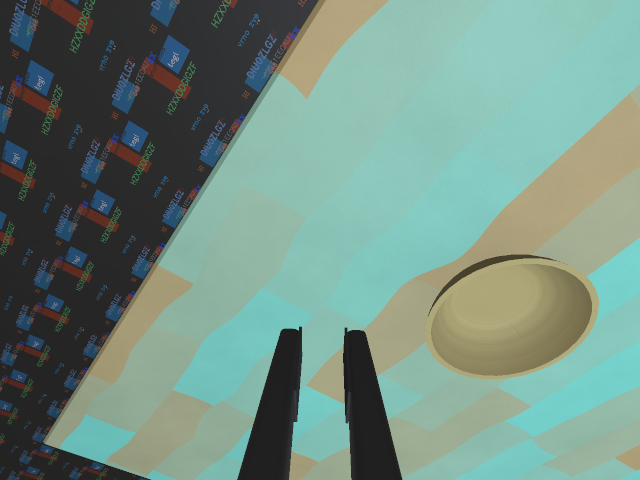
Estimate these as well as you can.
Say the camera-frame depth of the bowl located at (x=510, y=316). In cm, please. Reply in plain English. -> That's 22.1 centimeters.
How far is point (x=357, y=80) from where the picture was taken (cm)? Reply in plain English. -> Roughly 15.9 centimeters.
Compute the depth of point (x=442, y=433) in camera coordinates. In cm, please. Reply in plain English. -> Roughly 29.0 centimeters from the viewpoint.
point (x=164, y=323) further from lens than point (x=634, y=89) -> Yes
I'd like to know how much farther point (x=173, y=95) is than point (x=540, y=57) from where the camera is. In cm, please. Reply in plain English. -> The gap is 74.1 centimeters.
